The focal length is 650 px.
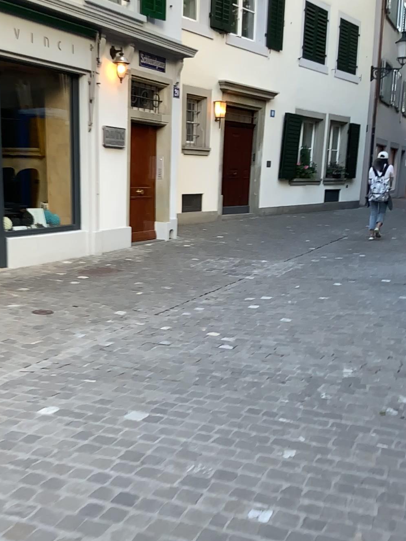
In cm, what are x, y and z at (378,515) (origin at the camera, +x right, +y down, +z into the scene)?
(65, 91, 239)

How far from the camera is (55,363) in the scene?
4.27 meters

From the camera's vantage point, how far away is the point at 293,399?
12.0 ft

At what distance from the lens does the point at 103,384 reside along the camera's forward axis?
3.88 metres

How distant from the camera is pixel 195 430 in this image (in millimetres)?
3197

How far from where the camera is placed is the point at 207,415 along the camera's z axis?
341 cm

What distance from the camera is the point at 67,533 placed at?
2271 millimetres

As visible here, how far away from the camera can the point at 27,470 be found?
2757 millimetres

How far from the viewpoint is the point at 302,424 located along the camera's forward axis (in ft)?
10.8

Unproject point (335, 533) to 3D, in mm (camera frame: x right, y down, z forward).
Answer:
(470, 933, 2270)

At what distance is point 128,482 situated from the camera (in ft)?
8.70
